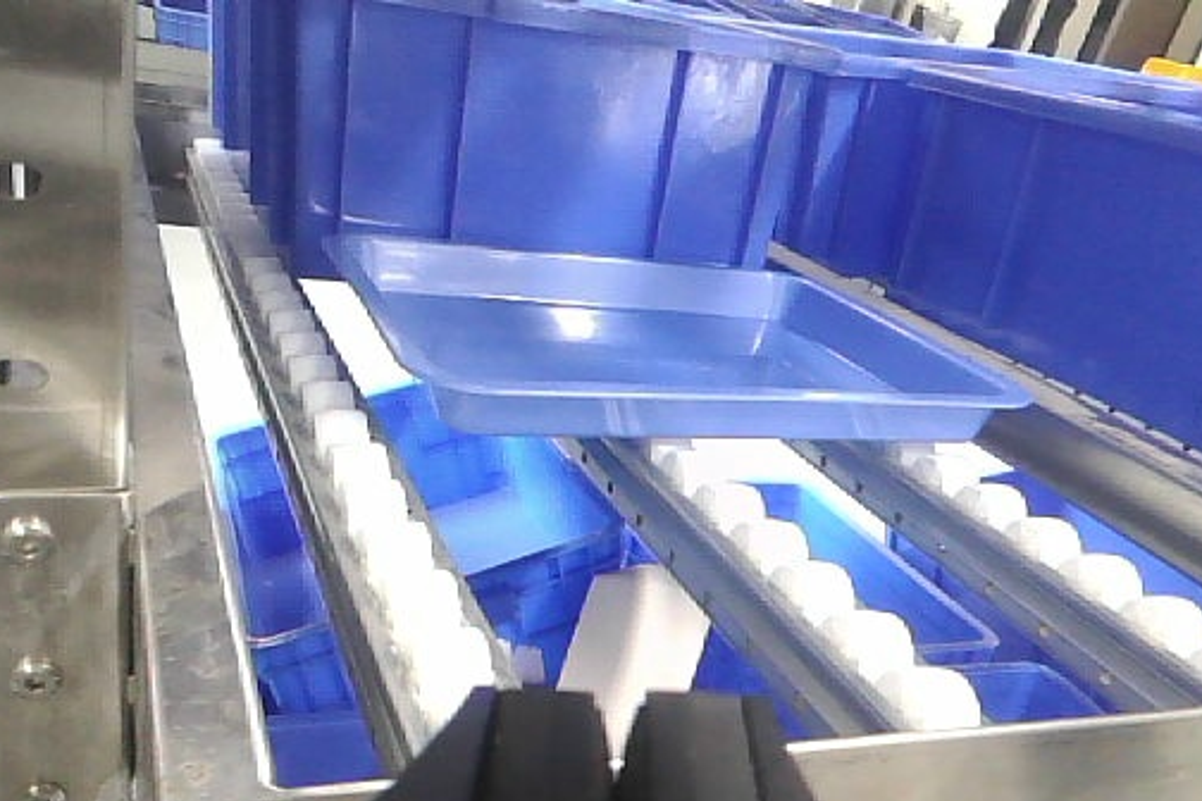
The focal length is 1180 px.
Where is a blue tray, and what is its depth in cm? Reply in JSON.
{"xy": [657, 339], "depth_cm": 67.2}
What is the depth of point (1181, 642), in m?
0.458
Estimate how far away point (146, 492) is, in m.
0.332
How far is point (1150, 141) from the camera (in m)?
0.680
